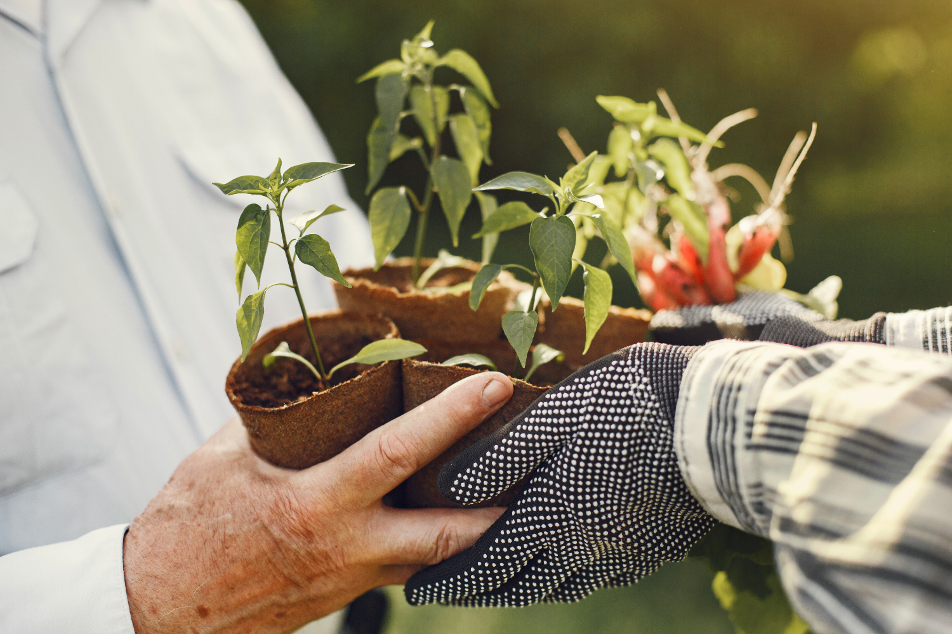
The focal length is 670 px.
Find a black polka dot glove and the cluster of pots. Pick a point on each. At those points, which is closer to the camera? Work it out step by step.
Black polka dot glove: at (576, 489), depth: about 26.8 cm
Cluster of pots: at (403, 384), depth: about 31.8 cm
Compare the depths: 26.8 < 31.8
Closer: black polka dot glove
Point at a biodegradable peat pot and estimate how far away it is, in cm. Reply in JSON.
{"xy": [429, 304], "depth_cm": 33.1}
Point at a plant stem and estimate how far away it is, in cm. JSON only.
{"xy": [429, 187], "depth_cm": 35.1}
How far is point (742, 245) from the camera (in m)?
0.400
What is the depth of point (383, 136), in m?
0.321
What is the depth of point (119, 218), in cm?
47.9
